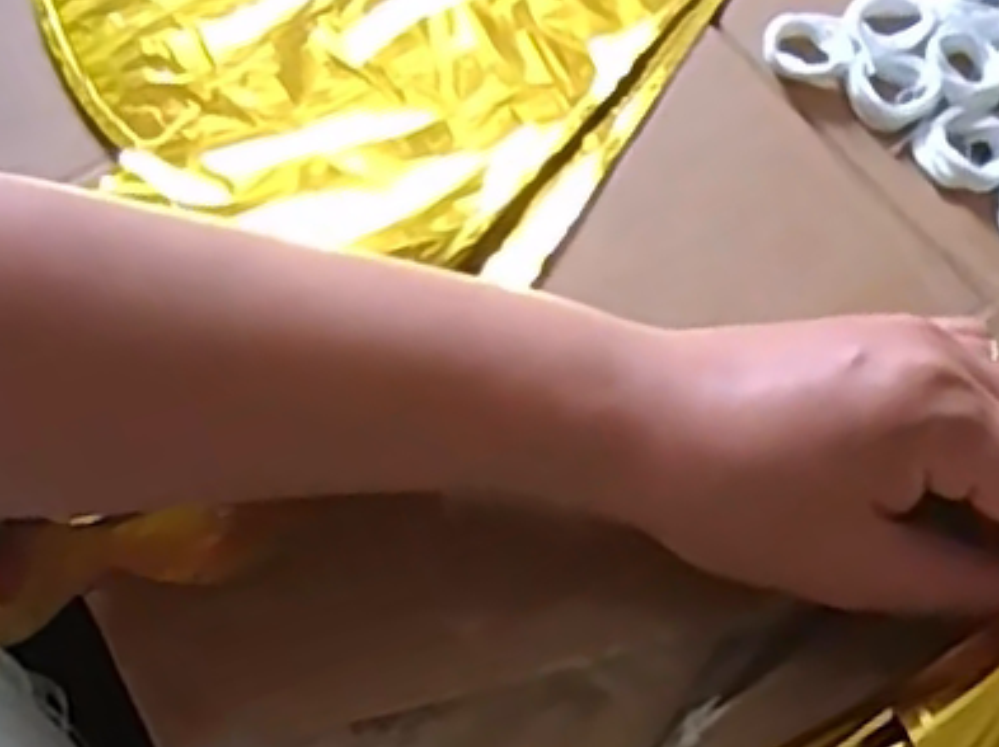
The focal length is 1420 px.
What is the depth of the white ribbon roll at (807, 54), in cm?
45.0
